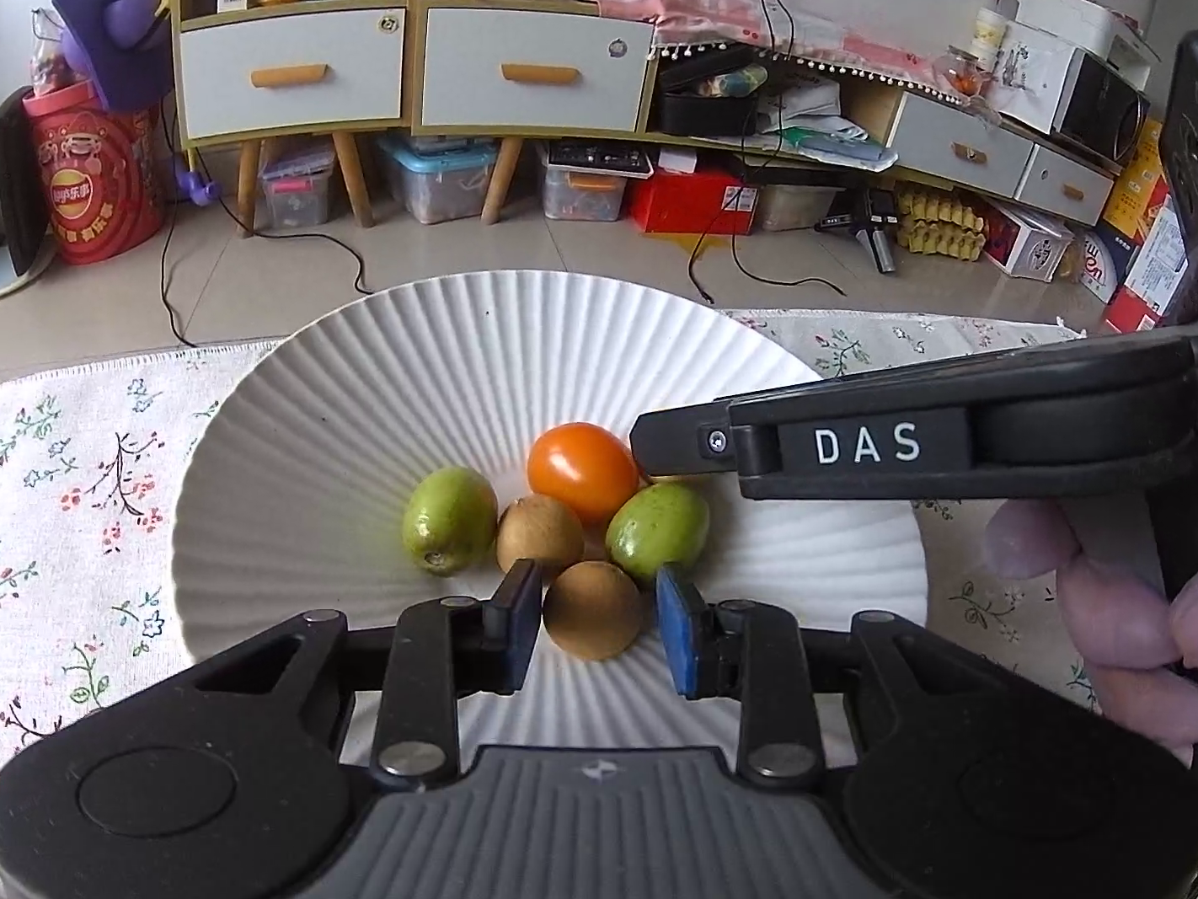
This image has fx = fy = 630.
Viewed upside down, would the brown fruit at 593,610 look higher in the photo than the orange tomato at 580,467? yes
If the arm reached for the image centre instead of the white ribbed plate at 349,393, which way would it need to shift to reach the white ribbed plate at 349,393, right or left? left
